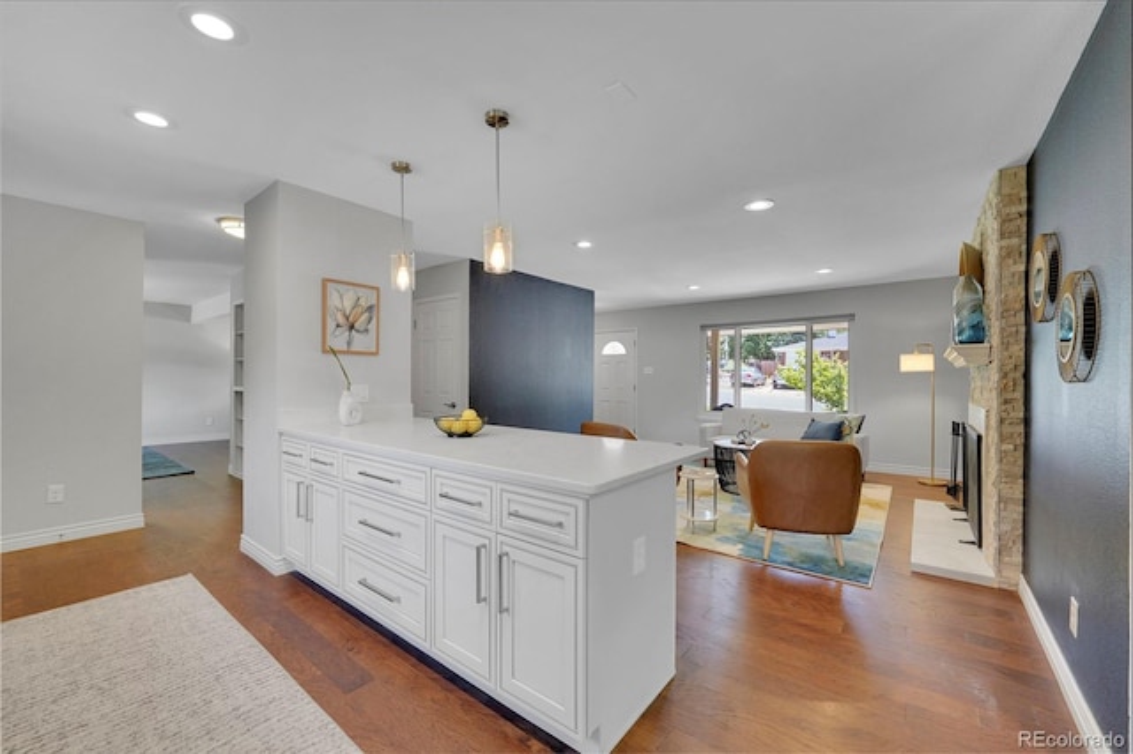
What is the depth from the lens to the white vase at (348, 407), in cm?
299.6
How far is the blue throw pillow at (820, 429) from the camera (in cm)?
448.4
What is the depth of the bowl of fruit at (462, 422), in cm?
248.6
